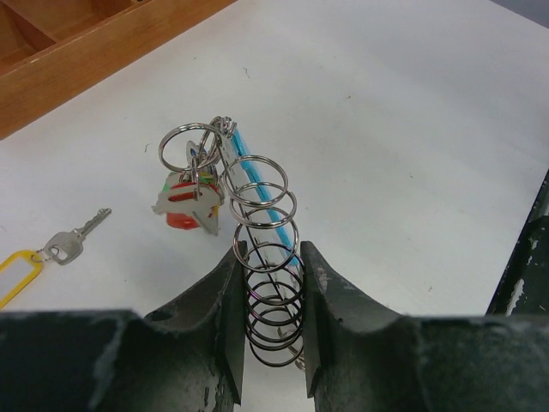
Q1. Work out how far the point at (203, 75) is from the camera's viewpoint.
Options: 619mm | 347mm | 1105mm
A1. 347mm

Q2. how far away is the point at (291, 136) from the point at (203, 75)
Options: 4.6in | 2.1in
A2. 4.6in

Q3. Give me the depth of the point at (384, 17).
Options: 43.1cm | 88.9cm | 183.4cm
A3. 43.1cm

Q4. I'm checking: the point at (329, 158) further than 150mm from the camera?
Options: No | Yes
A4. Yes

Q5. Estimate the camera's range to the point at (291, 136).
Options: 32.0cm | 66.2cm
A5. 32.0cm

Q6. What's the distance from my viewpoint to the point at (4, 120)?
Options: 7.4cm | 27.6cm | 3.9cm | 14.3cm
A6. 27.6cm

